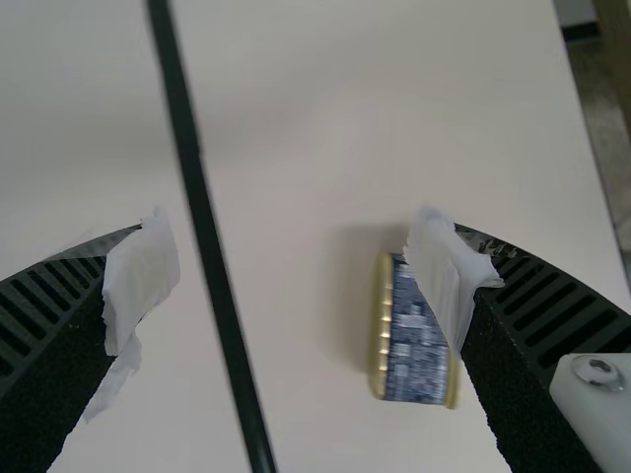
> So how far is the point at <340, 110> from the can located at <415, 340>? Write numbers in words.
One hundred seventy-seven millimetres
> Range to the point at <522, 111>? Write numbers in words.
Three hundred eight millimetres
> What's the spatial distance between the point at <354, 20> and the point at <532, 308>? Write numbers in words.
Two hundred ninety-six millimetres
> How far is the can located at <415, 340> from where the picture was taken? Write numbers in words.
Two hundred forty-six millimetres
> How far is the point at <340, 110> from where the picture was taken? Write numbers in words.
Two hundred ninety-eight millimetres
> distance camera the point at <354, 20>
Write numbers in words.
Three hundred four millimetres
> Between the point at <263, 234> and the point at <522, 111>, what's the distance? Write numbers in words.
Two hundred twenty-seven millimetres
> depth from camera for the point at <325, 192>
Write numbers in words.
Two hundred eighty-nine millimetres
